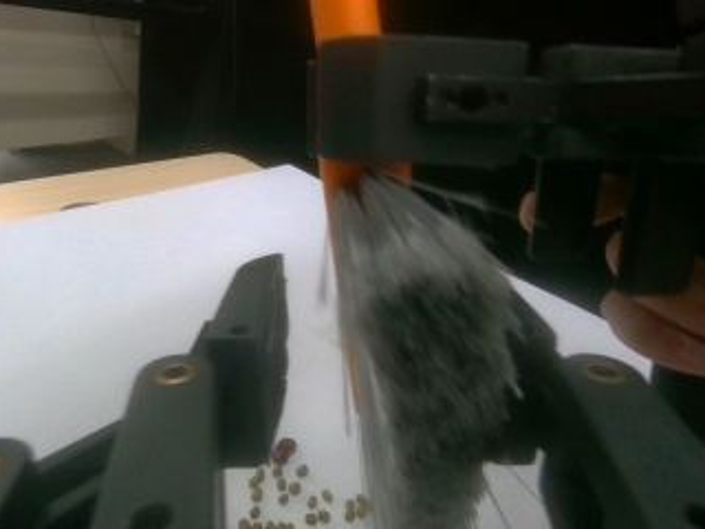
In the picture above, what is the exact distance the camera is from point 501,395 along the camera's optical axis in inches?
3.08

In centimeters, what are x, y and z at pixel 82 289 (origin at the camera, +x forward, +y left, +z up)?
(29.3, 17.3, -1.6)

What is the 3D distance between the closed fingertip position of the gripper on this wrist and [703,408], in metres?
0.103

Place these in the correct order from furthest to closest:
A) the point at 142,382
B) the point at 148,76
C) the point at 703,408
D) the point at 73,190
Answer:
the point at 148,76
the point at 73,190
the point at 703,408
the point at 142,382

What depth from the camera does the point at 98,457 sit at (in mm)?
65

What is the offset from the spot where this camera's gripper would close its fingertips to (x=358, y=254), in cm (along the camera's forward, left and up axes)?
(-2.8, 0.0, 0.9)

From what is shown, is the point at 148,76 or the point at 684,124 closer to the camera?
the point at 684,124

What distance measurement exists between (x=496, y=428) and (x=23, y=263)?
326 millimetres

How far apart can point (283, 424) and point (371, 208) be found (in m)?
0.186

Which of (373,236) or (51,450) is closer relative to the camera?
(373,236)

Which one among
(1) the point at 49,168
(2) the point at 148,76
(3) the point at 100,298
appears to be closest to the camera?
(3) the point at 100,298

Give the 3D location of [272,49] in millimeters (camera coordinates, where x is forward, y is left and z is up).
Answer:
(1140, 196, 519)

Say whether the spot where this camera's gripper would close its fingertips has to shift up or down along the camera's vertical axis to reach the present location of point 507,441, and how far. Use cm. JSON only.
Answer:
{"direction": "down", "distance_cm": 2.2}

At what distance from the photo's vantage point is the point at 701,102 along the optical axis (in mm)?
81

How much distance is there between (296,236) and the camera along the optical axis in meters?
0.434

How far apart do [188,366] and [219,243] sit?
12.93 inches

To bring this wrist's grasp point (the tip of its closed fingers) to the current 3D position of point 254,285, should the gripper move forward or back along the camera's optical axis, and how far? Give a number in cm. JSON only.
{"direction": "back", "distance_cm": 2.0}

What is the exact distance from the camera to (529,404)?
8.0 centimetres

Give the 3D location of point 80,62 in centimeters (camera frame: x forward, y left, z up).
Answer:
(133.0, 79.5, 58.9)

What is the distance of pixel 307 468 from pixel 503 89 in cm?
19.9

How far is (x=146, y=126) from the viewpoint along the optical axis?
4.571ft

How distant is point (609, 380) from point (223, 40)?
1.322 meters

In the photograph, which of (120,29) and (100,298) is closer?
(100,298)

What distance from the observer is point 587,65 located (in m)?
0.091

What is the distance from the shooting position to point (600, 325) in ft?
1.442

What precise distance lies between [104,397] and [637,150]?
241mm

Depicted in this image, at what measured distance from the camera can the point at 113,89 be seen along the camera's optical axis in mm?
1447
